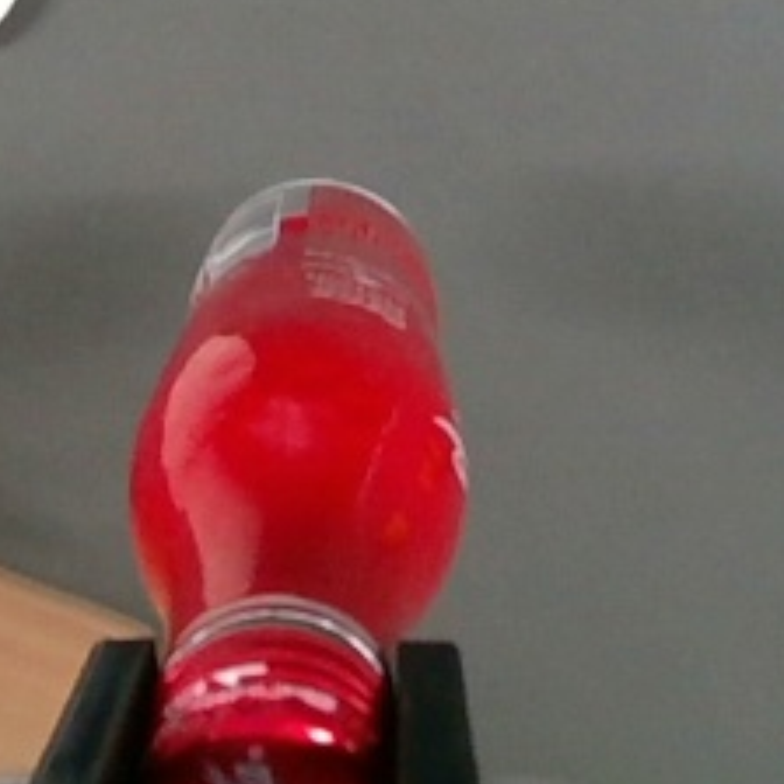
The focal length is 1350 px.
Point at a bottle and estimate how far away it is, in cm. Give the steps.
Pixel: (299, 463)
Opposite edges: (138, 553), (453, 553)
Apparent size = 453 - 138 = 315 px
Actual size ≈ 4.5 cm
Depth = focal length * actual size / apparent size = 1350 * 4.5 / 315 = 19.3 cm
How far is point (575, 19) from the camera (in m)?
0.45
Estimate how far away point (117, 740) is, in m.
0.13
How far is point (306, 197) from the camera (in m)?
0.29
